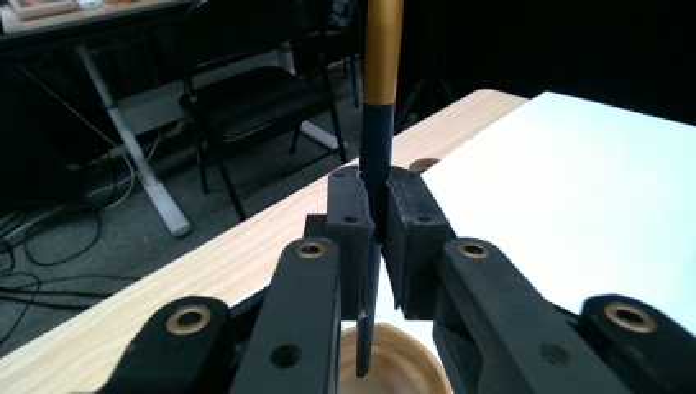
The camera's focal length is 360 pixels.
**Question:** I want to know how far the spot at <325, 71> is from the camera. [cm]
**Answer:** 117.0 centimetres.

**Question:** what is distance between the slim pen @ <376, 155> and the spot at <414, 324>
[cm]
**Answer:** It comes to 19.5 centimetres.

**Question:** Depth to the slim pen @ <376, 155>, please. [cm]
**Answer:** The camera is 9.6 centimetres from the slim pen @ <376, 155>.

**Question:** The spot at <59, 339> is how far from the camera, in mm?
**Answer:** That's 285 millimetres.

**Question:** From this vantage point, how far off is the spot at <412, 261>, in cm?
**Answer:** 8.2 centimetres from the camera.

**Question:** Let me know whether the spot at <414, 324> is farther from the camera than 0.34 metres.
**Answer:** No.

